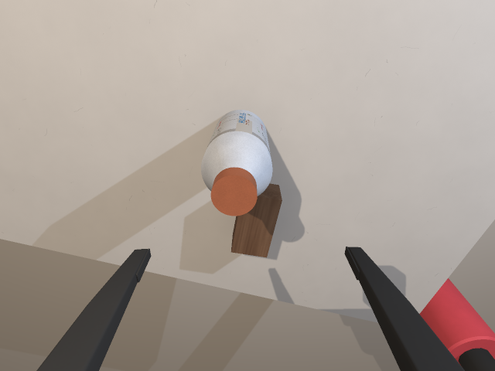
Operator: How far is the bottle at column 237, row 162 in front of your fingers, counting only the gripper's forward direction? (Unit: centimetres)
Robot: 7.2 cm
Operator: Work out whether, in its camera frame, the gripper shifts up or down to point straight at the bottle at column 237, row 162.
Robot: up
Operator: Would you say the block at column 257, row 224 is less than 8 cm from the gripper's fingertips?
Robot: no
